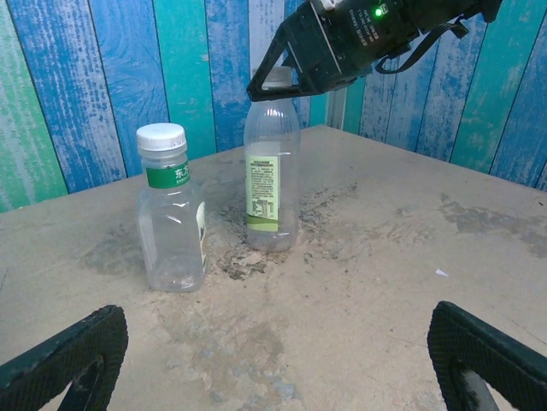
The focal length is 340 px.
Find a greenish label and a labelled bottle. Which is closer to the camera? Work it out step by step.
Greenish label: at (169, 177), depth ≈ 28.5 cm
Labelled bottle: at (272, 126), depth ≈ 32.8 cm
Depths: 28.5 < 32.8
Closer to the camera: greenish label
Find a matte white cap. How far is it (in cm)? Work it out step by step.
Position in the image: (160, 136)
Edge pixels: (137, 137), (185, 137)
Size in pixels = 185 - 137 = 48 px
Real size ≈ 3.8 cm
Distance from the camera = focal length · real size / size in pixels = 340 · 3.8 / 48 = 26.9 cm
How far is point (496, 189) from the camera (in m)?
0.565
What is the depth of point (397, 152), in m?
0.709
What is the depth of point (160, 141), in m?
0.268
